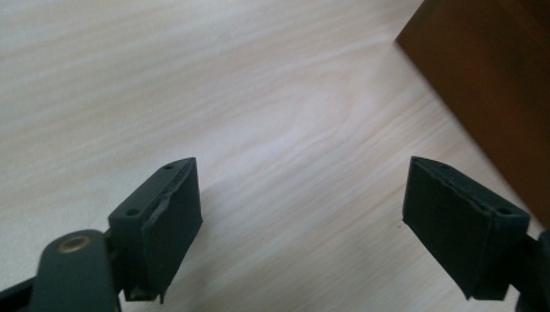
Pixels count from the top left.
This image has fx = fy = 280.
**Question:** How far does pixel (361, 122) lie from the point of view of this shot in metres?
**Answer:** 0.140 m

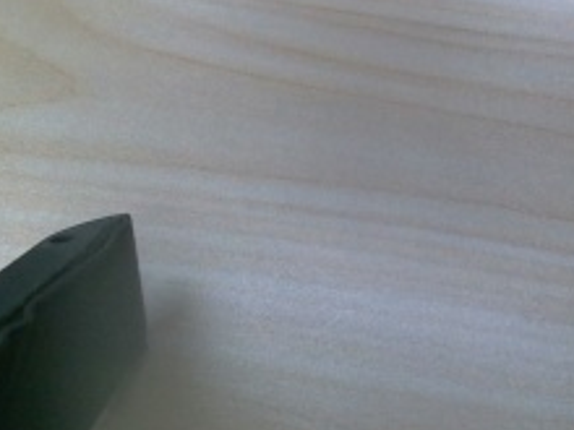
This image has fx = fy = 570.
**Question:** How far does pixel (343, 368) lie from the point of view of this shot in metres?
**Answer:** 0.095 m

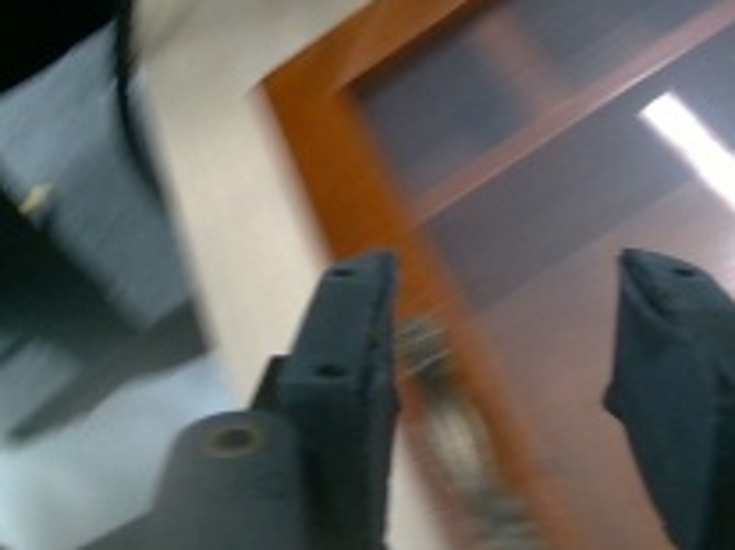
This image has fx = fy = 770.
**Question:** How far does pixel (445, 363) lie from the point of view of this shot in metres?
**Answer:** 0.221 m

